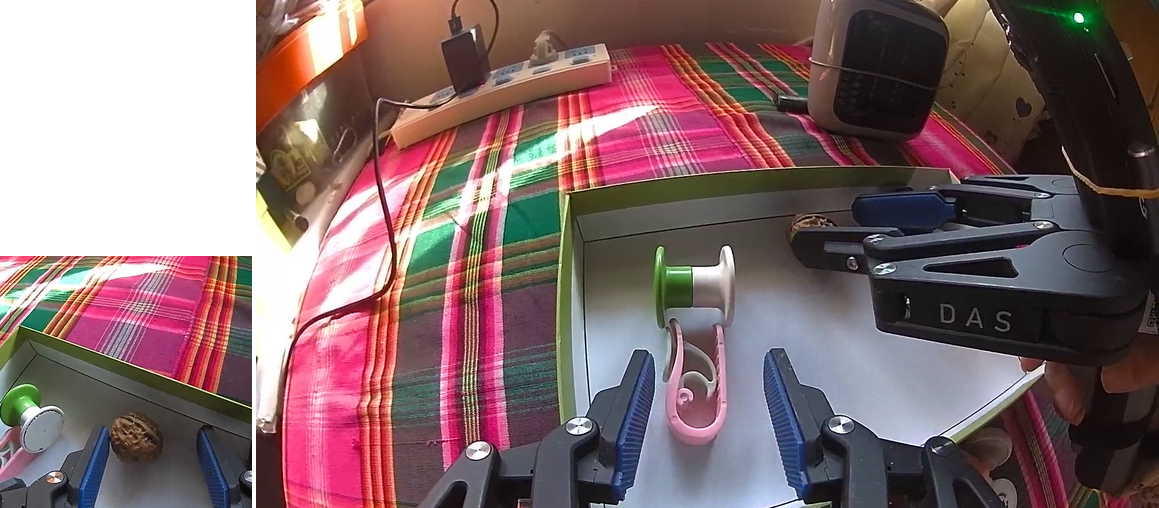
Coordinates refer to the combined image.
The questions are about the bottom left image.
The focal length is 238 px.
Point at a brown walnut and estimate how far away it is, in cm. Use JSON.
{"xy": [137, 437], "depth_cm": 11.9}
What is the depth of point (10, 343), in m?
0.157
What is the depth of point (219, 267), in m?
0.235
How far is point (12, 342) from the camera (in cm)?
15.9
